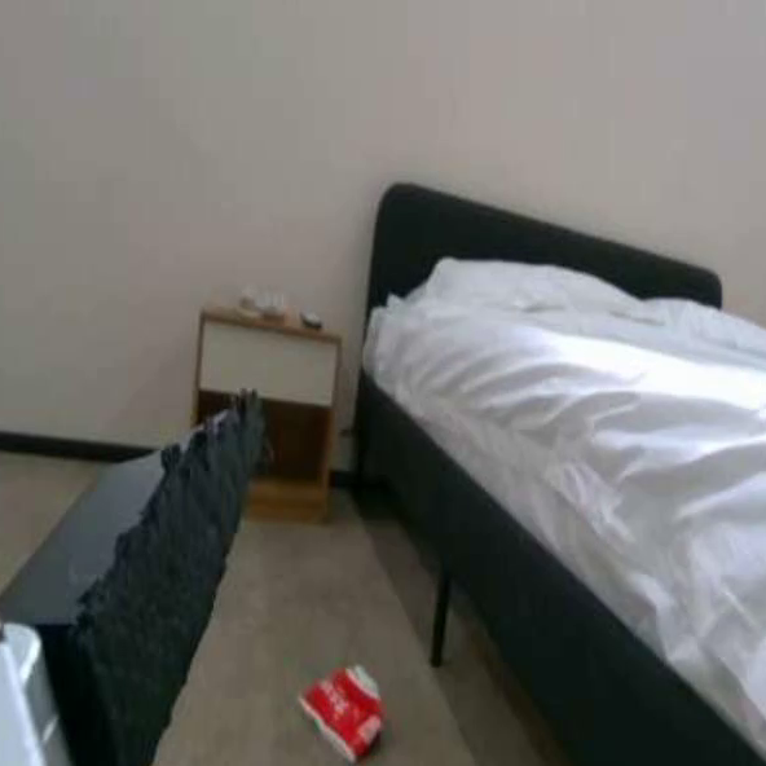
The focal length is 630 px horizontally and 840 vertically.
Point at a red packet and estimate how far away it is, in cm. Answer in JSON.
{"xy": [342, 705], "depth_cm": 108.7}
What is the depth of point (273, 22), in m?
1.957
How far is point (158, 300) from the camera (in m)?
1.973
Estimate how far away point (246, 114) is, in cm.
197.5
